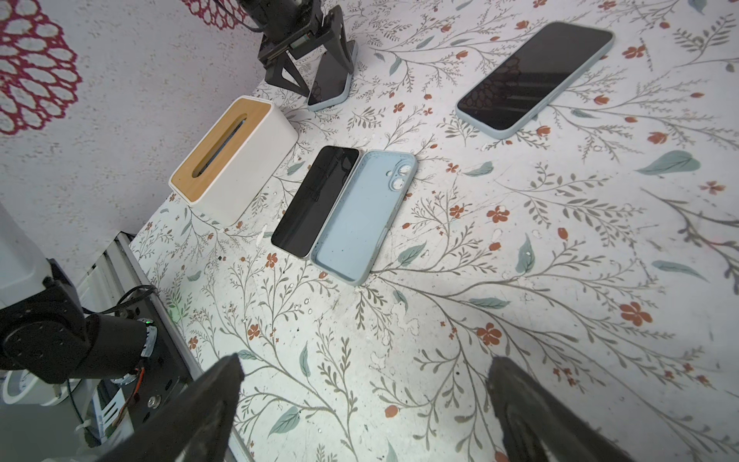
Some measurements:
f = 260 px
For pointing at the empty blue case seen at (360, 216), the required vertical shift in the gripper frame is down.
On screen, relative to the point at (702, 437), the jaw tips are higher.
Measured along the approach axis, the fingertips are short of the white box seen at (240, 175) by 295 millimeters.
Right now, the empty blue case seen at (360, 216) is 207 millimeters from the gripper tips.
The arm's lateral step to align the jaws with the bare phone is 67 millimeters left.
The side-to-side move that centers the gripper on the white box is 183 millimeters left.
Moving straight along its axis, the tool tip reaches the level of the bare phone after 242 millimeters.
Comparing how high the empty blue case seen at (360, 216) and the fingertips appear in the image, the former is higher.
